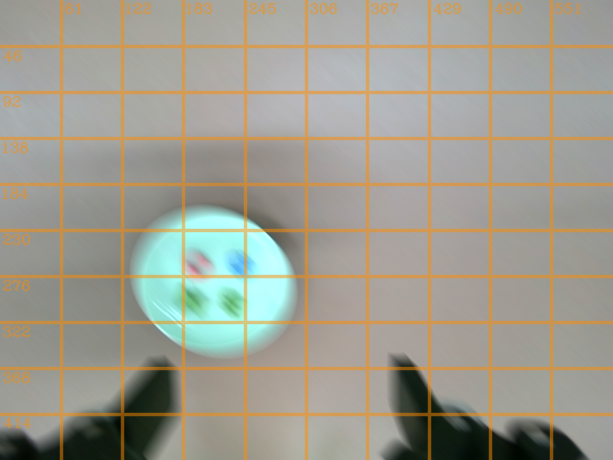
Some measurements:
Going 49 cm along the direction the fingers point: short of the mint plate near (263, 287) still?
no

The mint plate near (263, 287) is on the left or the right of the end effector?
left

